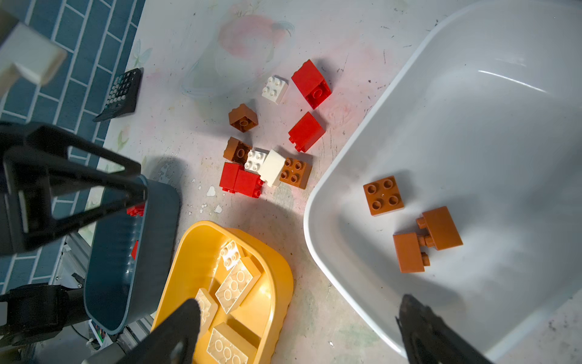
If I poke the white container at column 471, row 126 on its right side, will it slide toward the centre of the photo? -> yes
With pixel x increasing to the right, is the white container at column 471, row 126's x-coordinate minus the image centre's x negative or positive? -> positive
